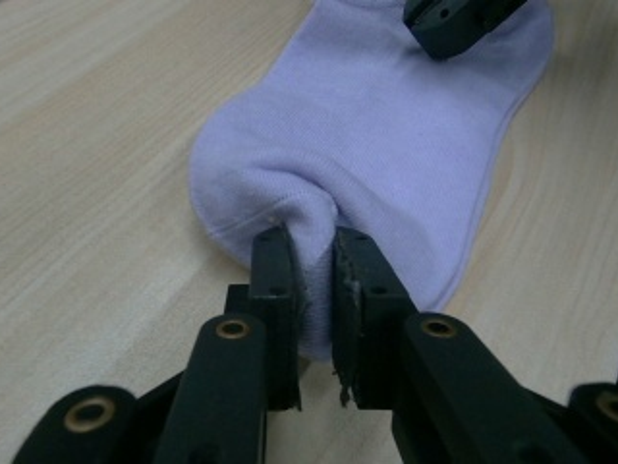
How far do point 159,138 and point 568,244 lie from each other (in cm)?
13.7

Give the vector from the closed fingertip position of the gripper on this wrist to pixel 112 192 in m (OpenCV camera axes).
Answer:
(-0.059, -0.019, 0.007)

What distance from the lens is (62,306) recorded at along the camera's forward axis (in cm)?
10.2

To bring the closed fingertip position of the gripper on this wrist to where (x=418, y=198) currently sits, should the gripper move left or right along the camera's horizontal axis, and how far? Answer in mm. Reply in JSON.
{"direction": "right", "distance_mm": 31}

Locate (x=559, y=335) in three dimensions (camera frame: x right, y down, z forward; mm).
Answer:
(71, 30, 125)

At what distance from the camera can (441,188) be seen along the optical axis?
12.8cm

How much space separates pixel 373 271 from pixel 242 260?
34mm

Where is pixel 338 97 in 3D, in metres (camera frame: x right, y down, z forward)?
(0.010, -0.046, 0.146)

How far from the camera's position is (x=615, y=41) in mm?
204

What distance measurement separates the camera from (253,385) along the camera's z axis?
2.20 inches

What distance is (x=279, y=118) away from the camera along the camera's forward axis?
13.0 centimetres

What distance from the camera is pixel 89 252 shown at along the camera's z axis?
4.35 inches

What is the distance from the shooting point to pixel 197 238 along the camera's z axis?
0.113 meters

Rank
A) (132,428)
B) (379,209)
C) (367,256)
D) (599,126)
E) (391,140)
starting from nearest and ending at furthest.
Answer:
(132,428) → (367,256) → (379,209) → (391,140) → (599,126)

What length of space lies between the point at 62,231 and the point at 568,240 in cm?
15.7

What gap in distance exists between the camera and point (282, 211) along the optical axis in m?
0.096

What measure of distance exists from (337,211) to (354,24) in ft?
0.320

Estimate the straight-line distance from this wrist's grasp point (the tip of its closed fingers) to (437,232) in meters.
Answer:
0.035

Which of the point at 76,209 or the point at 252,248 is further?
the point at 76,209

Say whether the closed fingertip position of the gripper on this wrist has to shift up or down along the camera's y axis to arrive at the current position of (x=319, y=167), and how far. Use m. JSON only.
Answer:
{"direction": "up", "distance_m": 0.023}

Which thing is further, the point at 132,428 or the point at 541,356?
the point at 541,356

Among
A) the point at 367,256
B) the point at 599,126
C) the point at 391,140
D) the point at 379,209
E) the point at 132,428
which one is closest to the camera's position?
the point at 132,428

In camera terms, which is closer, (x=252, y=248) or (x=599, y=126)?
(x=252, y=248)

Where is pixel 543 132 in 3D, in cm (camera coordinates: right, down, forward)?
(8.9, -3.8, 16.6)

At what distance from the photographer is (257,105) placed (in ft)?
0.435
